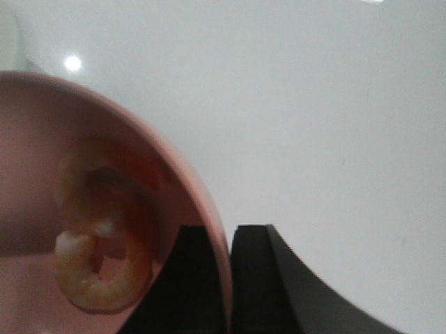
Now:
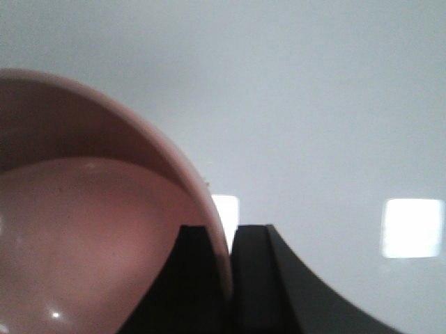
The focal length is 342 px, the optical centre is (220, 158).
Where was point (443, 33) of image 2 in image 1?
[407, 208]
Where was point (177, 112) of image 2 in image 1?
hidden
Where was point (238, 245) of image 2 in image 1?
on the gripper
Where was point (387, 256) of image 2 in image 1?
out of view
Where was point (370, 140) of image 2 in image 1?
[352, 297]
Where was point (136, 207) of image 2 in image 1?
out of view
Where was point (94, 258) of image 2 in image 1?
out of view
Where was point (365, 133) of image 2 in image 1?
[347, 290]
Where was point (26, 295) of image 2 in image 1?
out of view
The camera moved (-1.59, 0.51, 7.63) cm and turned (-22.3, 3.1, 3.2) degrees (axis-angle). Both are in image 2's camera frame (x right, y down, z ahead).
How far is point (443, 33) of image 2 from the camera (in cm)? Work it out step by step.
Same point in image 1: (407, 208)
Lens distortion: small
Corrected for the turn = (407, 208) rotated by (22.3, -3.1, -3.2) degrees = (387, 63)
Disparity in x = 387 − 443 = -56 px
Pixels from centre = 387 − 220 = 167 px
Depth = (focal length × move right − pixels from centre × move ahead) / disparity = (342 × (-1.59) − 167 × 7.63) / (-56) = (-543.78 − 1274.21) / (-56) = -1817.99 / (-56) = 32.5 cm
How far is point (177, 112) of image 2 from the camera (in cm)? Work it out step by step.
Same point in image 1: hidden, so can't triangulate
Estimated depth ≈ 25.7 cm
